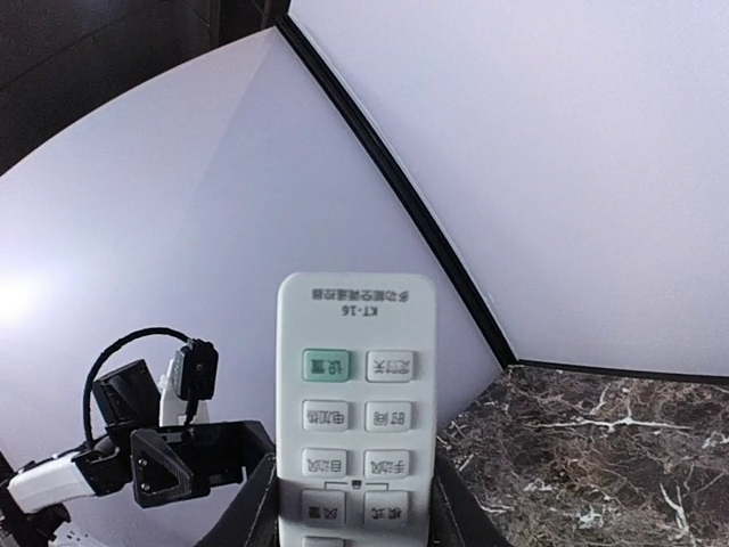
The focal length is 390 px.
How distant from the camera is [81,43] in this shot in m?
2.183

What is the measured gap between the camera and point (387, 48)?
0.598 meters

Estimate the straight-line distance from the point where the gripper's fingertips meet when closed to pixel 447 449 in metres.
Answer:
0.647

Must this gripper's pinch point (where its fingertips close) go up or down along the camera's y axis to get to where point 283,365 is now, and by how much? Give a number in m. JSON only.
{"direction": "up", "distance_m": 0.032}

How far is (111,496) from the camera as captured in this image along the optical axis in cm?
54.8

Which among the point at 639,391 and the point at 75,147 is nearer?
the point at 639,391

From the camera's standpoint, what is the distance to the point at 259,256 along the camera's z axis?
2.316 feet

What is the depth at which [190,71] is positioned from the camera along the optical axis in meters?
0.694

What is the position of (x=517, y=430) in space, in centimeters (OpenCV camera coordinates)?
(27.5, 26.0, 58.0)

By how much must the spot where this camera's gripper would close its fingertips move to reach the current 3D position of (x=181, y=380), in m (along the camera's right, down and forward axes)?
(-0.151, 0.040, 0.218)

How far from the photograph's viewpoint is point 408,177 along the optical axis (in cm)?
79.4

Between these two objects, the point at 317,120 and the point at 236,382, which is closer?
the point at 236,382

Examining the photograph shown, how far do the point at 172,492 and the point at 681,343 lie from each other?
628mm

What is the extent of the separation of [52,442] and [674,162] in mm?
1046

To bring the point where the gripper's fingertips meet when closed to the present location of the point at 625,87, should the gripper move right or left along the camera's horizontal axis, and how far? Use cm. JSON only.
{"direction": "right", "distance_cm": 29.9}

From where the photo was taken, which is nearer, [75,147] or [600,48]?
[600,48]

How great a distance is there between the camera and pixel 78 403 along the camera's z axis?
1.861 feet

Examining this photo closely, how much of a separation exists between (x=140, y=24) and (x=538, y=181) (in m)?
3.376

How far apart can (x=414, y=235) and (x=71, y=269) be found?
0.688 meters

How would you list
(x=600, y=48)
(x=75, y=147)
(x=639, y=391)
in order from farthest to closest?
(x=75, y=147), (x=639, y=391), (x=600, y=48)

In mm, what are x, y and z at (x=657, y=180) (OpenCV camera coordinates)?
(354, -109, 350)

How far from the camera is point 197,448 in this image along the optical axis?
31.3 centimetres

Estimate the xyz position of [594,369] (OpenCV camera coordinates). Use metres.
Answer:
(0.428, 0.169, 0.593)

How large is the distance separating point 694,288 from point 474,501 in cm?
49.9

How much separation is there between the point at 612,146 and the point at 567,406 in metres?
0.408

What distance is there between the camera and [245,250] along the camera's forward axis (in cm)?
69.9

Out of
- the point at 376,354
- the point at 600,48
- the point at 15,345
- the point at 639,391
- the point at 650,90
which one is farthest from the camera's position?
the point at 15,345
